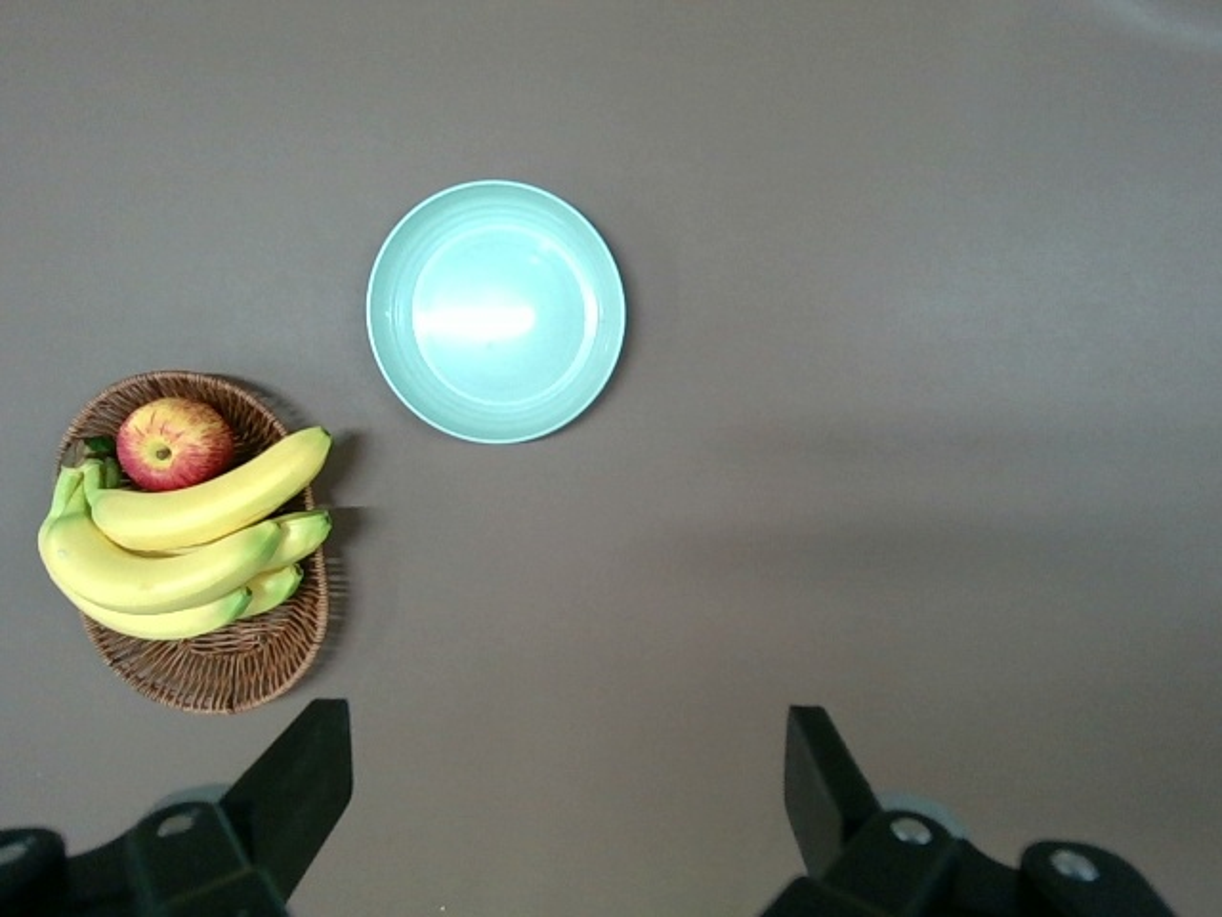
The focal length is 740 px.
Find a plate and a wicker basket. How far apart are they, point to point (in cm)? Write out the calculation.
Plate: at (493, 281), depth: about 58.0 cm
Wicker basket: at (231, 669), depth: about 61.8 cm
Difference in the image plane: about 38.9 cm
Depth difference = 61.8 - 58.0 = 3.8 cm
Straight-line distance = sqrt(difference in the image plane^2 + depth difference^2) = sqrt(38.9^2 + 3.8^2) = 39.1 cm
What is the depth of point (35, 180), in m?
0.578
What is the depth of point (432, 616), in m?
0.623
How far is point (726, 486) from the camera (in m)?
0.606
